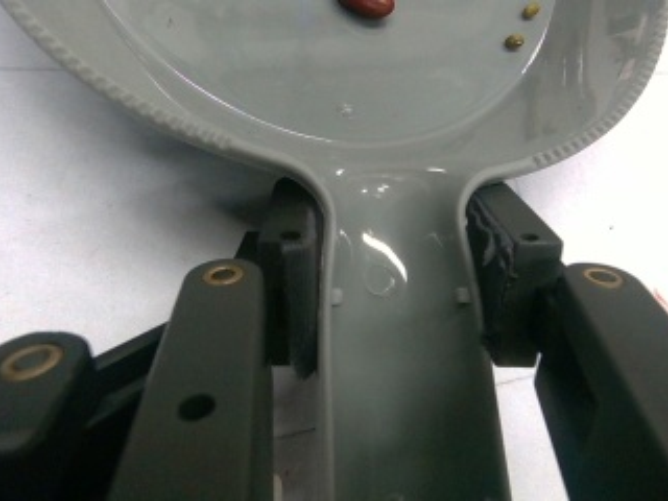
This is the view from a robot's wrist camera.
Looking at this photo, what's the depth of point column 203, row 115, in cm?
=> 10.1cm
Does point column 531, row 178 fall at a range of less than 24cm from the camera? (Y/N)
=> Y
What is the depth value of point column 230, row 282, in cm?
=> 7.2cm
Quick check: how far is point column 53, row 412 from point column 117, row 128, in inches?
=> 3.0in
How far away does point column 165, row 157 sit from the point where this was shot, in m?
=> 0.109m
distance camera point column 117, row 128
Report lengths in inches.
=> 4.3in
